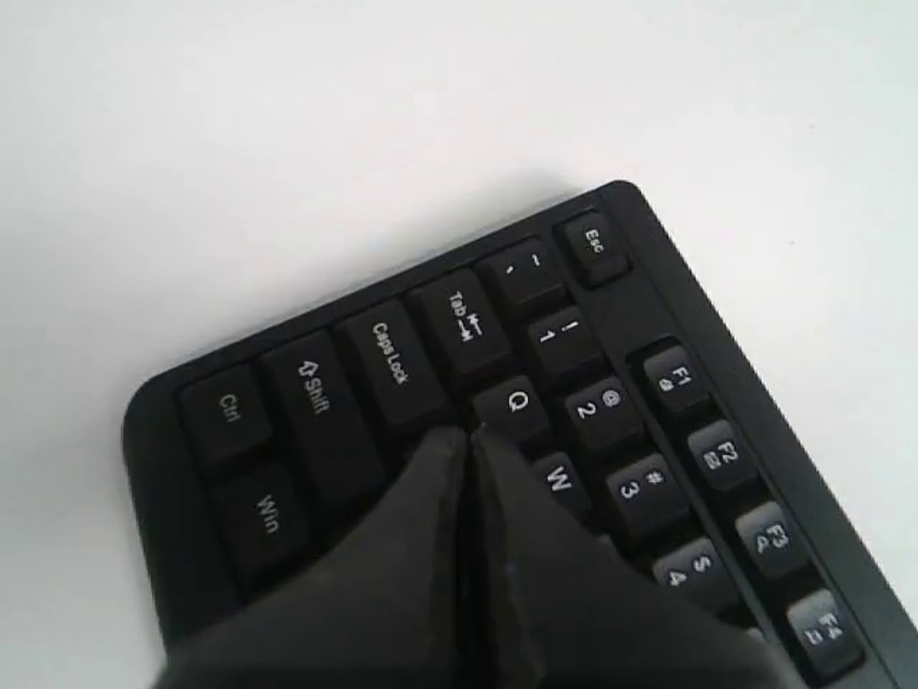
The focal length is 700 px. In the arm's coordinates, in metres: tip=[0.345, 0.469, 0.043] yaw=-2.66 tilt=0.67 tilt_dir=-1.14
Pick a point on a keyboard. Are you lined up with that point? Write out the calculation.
Keyboard: pixel (565, 330)
Spot straight below the gripper: (450, 522)
Gap right in the image ≈ 0.026 m
Gap up in the image ≈ 0.043 m
Image right, in the arm's axes = (cos(yaw), sin(yaw)) = (cos(-2.66), sin(-2.66)) = (-0.886, -0.463)
Image up, in the arm's axes = (-sin(yaw), cos(yaw)) = (0.463, -0.886)
Move = gap right * image right + gap up * image up = 0.026 * (-0.886, -0.463) + 0.043 * (0.463, -0.886) = (-0.003, -0.050) m
Goal = tip + move = (0.345, 0.469) + (-0.003, -0.050) = (0.342, 0.419) m
Length of the move = sqrt((-0.003)^2 + (-0.050)^2) = 0.050 m
Lined up (within 0.02 m)? 0.050 >= 0.02, so no
